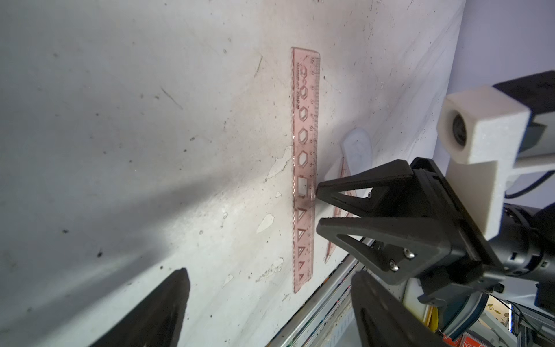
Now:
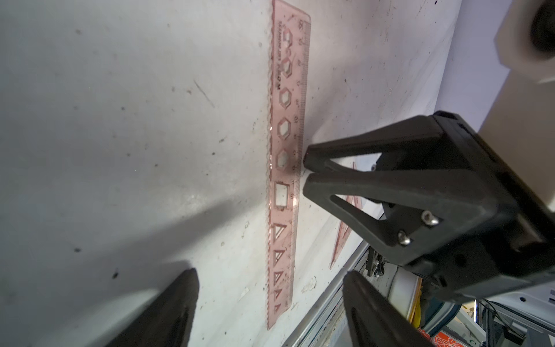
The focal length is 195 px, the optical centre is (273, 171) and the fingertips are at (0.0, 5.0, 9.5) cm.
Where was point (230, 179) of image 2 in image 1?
[204, 173]
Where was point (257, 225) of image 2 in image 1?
[236, 216]
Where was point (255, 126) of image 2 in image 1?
[227, 125]
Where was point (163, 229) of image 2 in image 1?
[141, 215]
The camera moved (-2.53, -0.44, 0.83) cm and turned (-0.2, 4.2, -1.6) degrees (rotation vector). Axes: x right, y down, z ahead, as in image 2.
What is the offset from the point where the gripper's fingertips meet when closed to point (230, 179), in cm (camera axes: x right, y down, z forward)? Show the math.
Same point in image 1: (204, 173)
Lens distortion: small
Corrected for the turn = (204, 173) rotated by (0.2, -4.2, 1.6) degrees = (187, 170)
Shift in x = 187 - 230 = -43 px
Pixels from centre = 187 - 273 = -86 px
Depth = (focal length * move right - pixels from centre * move ahead) / shift = (195 * (-2.53) - (-86) * 0.83) / (-43) = (-493.35 - (-71.38)) / (-43) = -421.97 / (-43) = 9.8 cm
Right of the camera = (x - centre x) * depth / focal length = (230 - 273) * 9.8 / 195 = -2.2 cm
Down from the camera = (y - centre y) * depth / focal length = (179 - 171) * 9.8 / 195 = 0.4 cm
Offset = (right, down, depth) - fingertips = (-2.2, 0.4, 9.8) - (0.0, 5.0, 9.5) = (-2.2, -4.6, 0.3) cm
Between the fingers? no
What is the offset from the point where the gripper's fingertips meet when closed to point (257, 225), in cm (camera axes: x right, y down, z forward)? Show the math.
Same point in image 1: (236, 216)
Lens distortion: small
Corrected for the turn = (236, 216) rotated by (0.2, -4.2, 1.6) degrees = (220, 215)
Shift in x = 220 - 257 = -37 px
Pixels from centre = 220 - 273 = -53 px
Depth = (focal length * move right - pixels from centre * move ahead) / shift = (195 * (-2.53) - (-53) * 0.83) / (-37) = (-493.35 - (-43.99)) / (-37) = -449.36 / (-37) = 12.1 cm
Right of the camera ≈ -1.0 cm
Down from the camera ≈ 3.2 cm
Offset = (right, down, depth) - fingertips = (-1.0, 3.2, 12.1) - (0.0, 5.0, 9.5) = (-1.0, -1.8, 2.6) cm
Between the fingers? no
